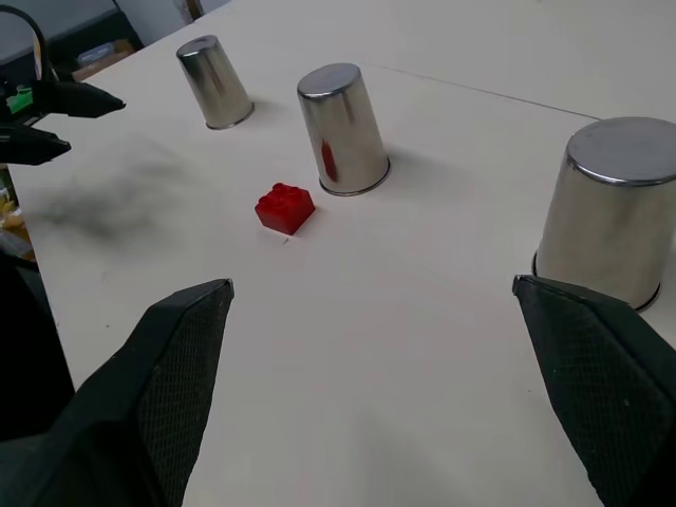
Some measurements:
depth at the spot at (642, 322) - 71 mm
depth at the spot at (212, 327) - 87 mm
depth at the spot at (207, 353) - 83 mm
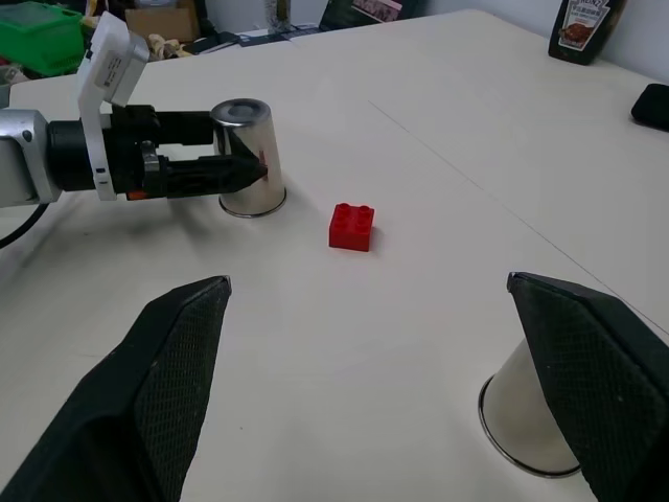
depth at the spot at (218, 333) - 95 mm
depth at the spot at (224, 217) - 350 mm
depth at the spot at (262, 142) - 327 mm
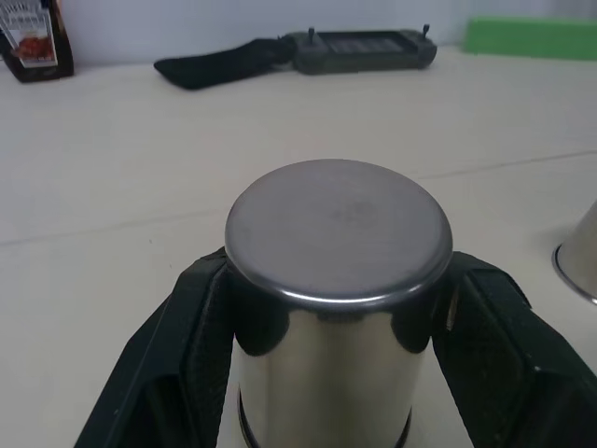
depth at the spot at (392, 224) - 81 mm
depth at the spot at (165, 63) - 481 mm
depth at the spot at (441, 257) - 74 mm
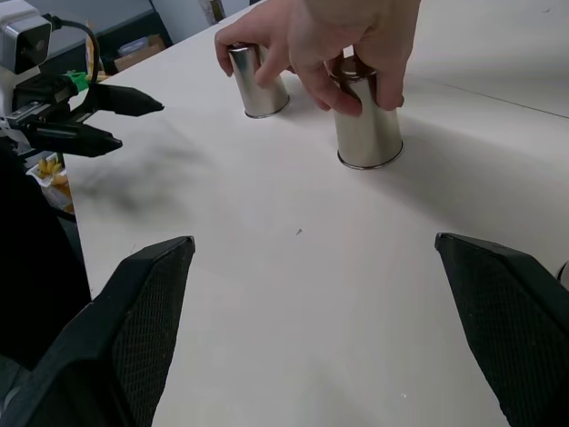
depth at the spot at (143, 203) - 379 mm
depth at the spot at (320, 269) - 257 mm
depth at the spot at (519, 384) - 67 mm
